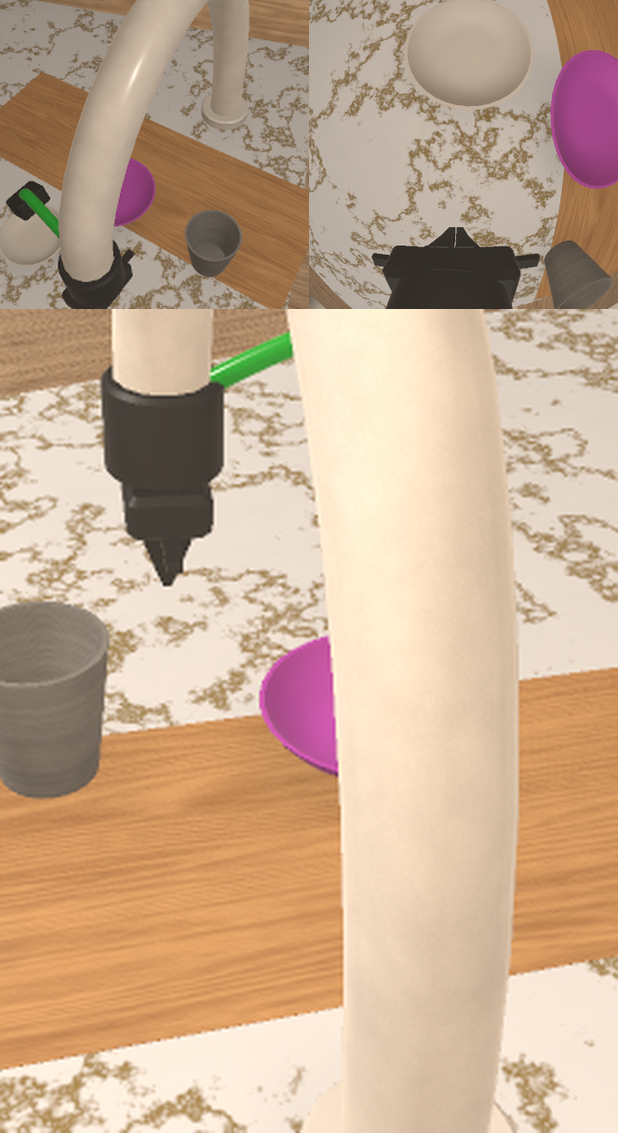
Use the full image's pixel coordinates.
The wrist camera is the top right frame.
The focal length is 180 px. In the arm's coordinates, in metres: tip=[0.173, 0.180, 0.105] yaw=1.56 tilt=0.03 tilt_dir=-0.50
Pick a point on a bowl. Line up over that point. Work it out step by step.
Bowl: at (469, 53)
Where the gripper would land: (457, 215)
Gap right in the picture ≈ 0.015 m
Gap up in the picture ≈ 0.162 m
Picture right, in the arm's axes = (cos(yaw), sin(yaw)) = (cos(1.56), sin(1.56)) = (0.011, 1.000)
Picture up, in the arm's axes = (-sin(yaw), cos(yaw)) = (-1.000, 0.011)
Move = gap right * picture right + gap up * picture up = 0.015 * (0.011, 1.000) + 0.162 * (-1.000, 0.011) = (-0.162, 0.017) m
Goal = tip + move = (0.173, 0.180) + (-0.162, 0.017) = (0.011, 0.197) m
Length of the move = sqrt((-0.162)^2 + 0.017^2) = 0.163 m
Lined up before moving (within 0.02 m)? 0.163 >= 0.02, so no
